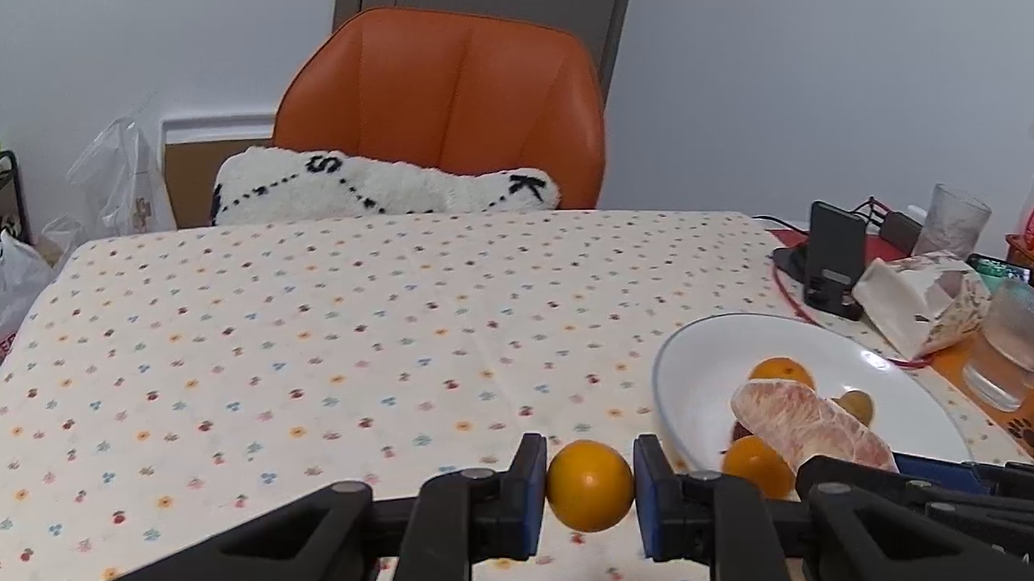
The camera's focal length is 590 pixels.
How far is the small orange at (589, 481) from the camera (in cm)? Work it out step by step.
True span ≈ 2.3 cm
Edge pixels: (589, 440), (589, 532)
Span in the image = 532 - 440 = 92 px
Depth = focal length * true span / span in the image = 590 * 2.3 / 92 = 14.8 cm
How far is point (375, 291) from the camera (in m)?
0.401
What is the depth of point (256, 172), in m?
0.681
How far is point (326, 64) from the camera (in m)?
0.734
